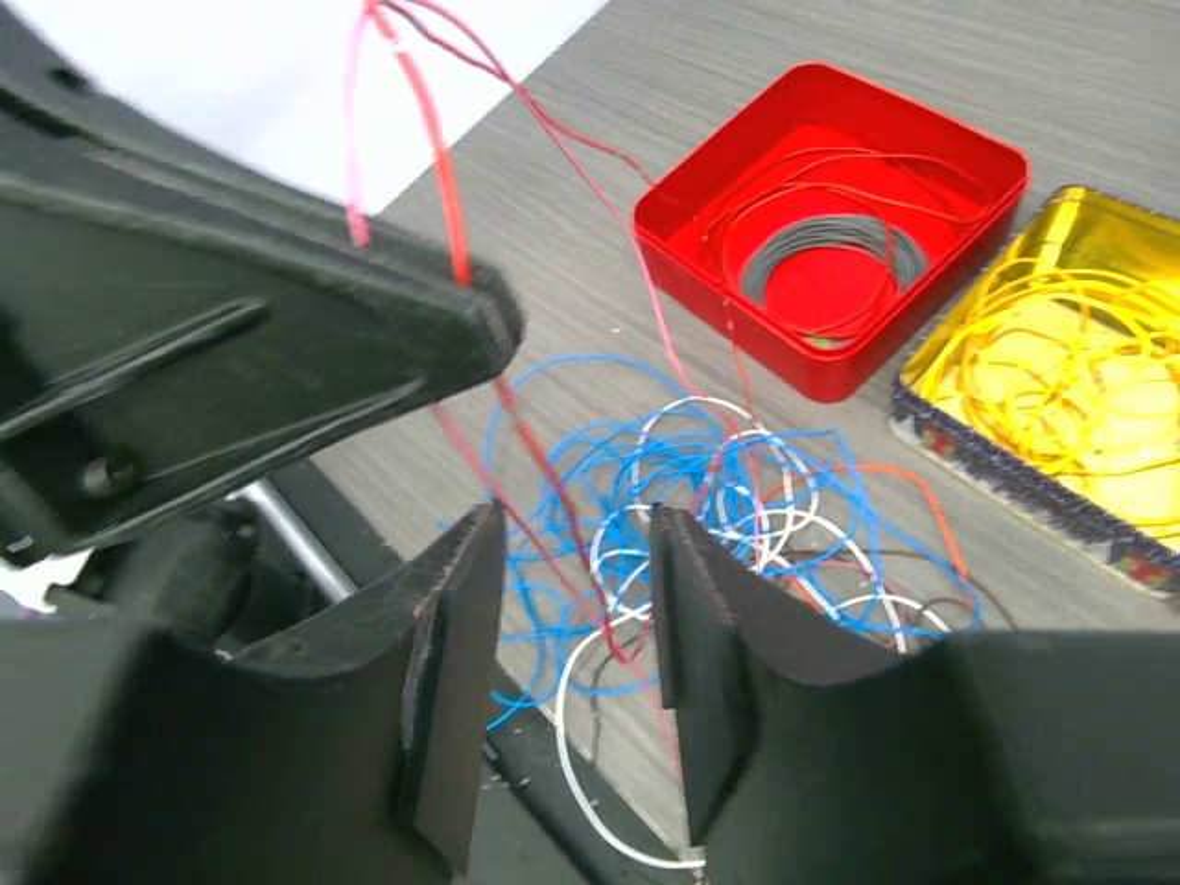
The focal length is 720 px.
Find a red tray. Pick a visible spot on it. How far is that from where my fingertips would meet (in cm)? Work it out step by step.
Where the fingertips would meet: at (579, 529), depth ≈ 14.9 cm
Red tray: at (834, 318), depth ≈ 47.1 cm
Forward = object depth − fingertip depth = 47.1 − 14.9 = 32.2 cm
Right of the fingertips ≈ 16.1 cm
Down from the fingertips ≈ -9.9 cm
Straight-line distance = √(forward² + right² + down²) = √(32.2² + 16.1² + (-9.9)²) = 37.3 cm
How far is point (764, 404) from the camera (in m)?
0.461
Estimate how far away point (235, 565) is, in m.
0.379
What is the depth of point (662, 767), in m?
0.384
